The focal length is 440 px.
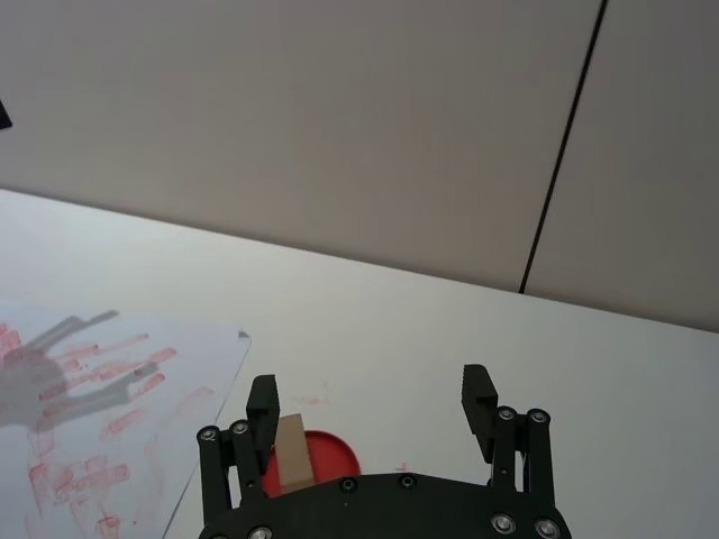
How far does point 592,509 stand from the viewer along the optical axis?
28.2cm

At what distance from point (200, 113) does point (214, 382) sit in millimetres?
276

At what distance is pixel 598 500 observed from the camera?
0.29m

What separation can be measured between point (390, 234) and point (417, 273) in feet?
0.17

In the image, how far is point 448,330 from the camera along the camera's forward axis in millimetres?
402

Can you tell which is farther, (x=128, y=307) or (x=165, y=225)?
(x=165, y=225)

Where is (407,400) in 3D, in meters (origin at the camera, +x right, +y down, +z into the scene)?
(0.038, 0.102, 0.344)

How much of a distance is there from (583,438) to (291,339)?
9.55 inches

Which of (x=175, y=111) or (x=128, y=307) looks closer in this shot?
(x=128, y=307)

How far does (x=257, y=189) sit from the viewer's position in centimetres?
48.7

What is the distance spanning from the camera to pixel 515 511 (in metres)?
0.10

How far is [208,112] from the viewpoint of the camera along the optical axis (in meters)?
0.45

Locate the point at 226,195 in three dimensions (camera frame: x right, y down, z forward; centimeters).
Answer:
(-15.2, -8.5, 50.8)

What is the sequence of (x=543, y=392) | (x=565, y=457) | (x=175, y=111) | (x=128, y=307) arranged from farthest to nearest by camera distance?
(x=175, y=111), (x=128, y=307), (x=543, y=392), (x=565, y=457)

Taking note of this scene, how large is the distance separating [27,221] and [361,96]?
43.6cm

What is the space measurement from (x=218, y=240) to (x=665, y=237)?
1.446 feet

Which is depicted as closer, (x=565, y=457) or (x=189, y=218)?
(x=565, y=457)

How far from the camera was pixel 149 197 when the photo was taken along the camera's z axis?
1.798 feet

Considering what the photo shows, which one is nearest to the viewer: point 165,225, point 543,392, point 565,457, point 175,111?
point 565,457

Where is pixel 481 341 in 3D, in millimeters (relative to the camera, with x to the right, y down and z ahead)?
(109, 64, 391)

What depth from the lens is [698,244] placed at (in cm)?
36.0

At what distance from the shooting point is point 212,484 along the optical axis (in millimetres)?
133

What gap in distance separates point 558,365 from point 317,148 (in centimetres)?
29.5
